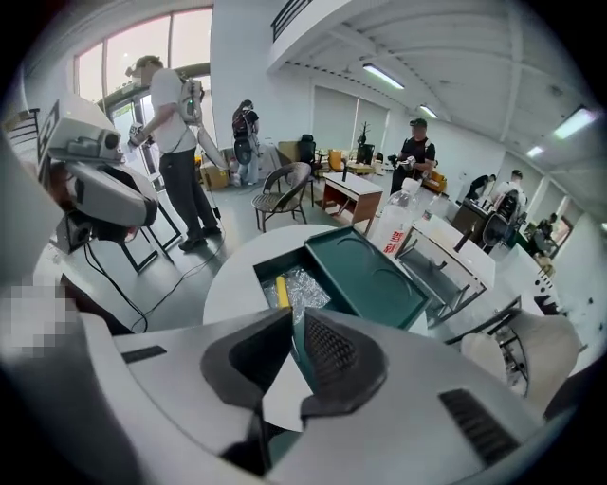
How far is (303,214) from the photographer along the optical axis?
1309 millimetres

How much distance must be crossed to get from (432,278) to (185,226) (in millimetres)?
2842

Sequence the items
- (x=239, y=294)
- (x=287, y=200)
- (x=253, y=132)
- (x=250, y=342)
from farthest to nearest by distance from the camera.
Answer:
(x=253, y=132), (x=287, y=200), (x=239, y=294), (x=250, y=342)

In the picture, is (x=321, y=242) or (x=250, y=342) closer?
(x=250, y=342)

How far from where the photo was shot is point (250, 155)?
2.467 meters

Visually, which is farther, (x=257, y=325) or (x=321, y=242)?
(x=321, y=242)

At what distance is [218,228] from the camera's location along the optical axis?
155.9cm

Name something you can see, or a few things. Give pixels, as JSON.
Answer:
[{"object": "screwdriver", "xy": [280, 292]}]

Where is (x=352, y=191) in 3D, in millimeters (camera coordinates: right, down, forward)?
(506, -473, 1340)

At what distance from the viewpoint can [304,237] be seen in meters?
0.432

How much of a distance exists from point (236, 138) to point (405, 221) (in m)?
2.925

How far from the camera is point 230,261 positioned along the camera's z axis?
34.5 cm

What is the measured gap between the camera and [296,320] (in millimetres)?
244

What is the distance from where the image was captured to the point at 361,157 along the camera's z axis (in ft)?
12.933

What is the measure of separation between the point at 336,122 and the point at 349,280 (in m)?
4.763

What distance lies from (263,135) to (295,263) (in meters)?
3.797

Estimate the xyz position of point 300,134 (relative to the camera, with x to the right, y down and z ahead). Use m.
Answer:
(-0.036, -2.768, 3.296)

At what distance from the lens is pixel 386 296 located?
0.717 feet
